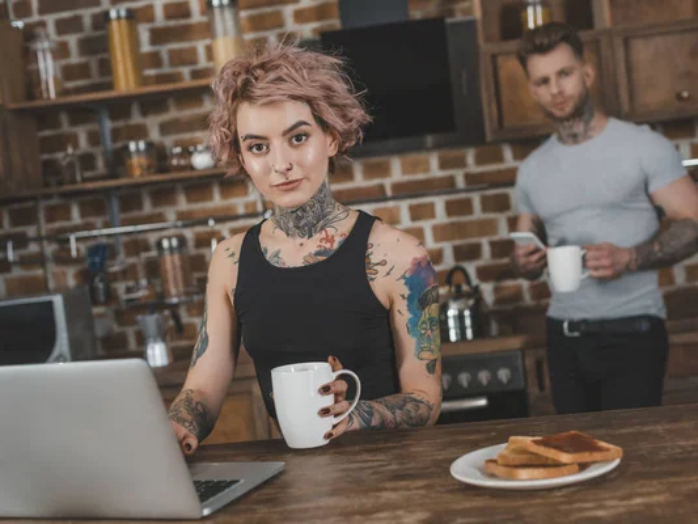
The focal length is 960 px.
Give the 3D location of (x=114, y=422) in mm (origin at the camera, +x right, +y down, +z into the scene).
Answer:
(-267, 182, 1094)

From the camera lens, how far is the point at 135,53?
3405 mm

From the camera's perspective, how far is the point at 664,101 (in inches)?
124

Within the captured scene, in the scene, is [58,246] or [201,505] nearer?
[201,505]

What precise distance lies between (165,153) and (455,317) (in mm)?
1306

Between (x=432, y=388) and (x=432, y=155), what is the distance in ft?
6.33

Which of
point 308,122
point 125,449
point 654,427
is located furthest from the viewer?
point 308,122

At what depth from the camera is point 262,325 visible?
175cm

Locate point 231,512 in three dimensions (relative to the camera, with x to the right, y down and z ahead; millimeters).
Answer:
(-140, 298, 1140)

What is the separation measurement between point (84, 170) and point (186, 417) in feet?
7.47

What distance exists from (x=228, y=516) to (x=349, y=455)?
26cm

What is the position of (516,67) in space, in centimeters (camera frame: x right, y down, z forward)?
(55, -64, 316)

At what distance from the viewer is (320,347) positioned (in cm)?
172

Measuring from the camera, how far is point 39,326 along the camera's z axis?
10.5ft

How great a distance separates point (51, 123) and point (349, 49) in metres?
1.21

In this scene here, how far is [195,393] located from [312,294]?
0.27 metres

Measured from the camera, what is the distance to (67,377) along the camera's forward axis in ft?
3.56

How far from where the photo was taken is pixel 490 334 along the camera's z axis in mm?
3202

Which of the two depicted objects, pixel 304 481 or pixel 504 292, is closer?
pixel 304 481

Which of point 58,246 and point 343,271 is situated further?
point 58,246

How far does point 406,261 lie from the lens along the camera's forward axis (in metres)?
1.71

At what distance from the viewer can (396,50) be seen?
3260mm

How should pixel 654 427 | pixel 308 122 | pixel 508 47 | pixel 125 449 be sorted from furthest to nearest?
pixel 508 47, pixel 308 122, pixel 654 427, pixel 125 449
